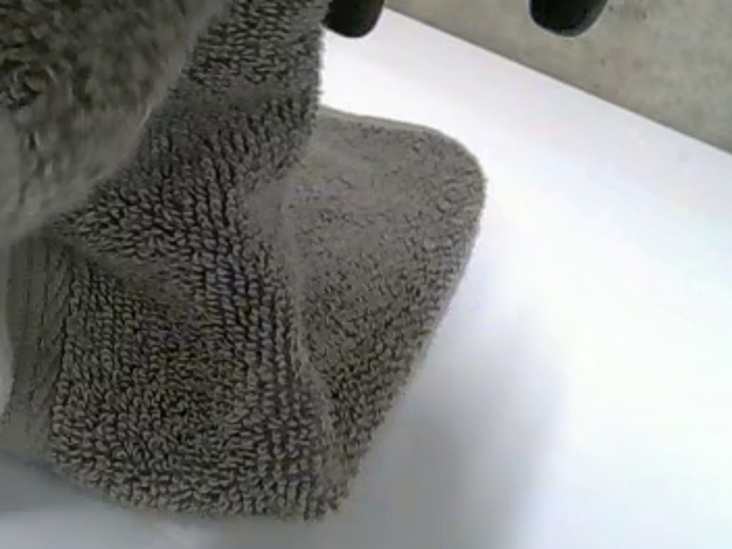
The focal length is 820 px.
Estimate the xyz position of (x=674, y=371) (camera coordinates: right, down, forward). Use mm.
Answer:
(134, 41, 387)

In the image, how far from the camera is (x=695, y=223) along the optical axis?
0.50 metres

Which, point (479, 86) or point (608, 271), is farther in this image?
point (479, 86)

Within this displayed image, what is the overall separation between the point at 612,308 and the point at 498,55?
1.023 feet

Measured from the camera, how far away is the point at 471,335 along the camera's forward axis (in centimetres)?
36.5

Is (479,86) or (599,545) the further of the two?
(479,86)

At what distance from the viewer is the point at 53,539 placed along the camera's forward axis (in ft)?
0.82

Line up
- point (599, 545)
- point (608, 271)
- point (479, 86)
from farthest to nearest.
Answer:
point (479, 86) → point (608, 271) → point (599, 545)

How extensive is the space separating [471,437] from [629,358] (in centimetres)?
9.7

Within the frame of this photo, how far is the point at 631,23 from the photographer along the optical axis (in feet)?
2.00

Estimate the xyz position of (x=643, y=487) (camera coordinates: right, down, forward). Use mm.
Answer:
(104, 80, 337)

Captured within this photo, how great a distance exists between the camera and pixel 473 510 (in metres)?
0.31

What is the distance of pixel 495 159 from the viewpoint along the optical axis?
48.8 cm

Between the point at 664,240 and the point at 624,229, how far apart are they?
0.077ft

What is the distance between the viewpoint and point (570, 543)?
313 mm

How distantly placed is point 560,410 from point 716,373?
0.09 metres

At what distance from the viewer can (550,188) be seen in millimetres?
478

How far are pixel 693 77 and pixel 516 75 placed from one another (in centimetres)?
12.1

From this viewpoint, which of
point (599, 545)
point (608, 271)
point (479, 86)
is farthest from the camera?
point (479, 86)

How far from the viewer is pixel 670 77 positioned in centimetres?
61.4

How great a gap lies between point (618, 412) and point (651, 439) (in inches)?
0.61

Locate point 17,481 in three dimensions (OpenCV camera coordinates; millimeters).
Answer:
(-113, 68, 258)
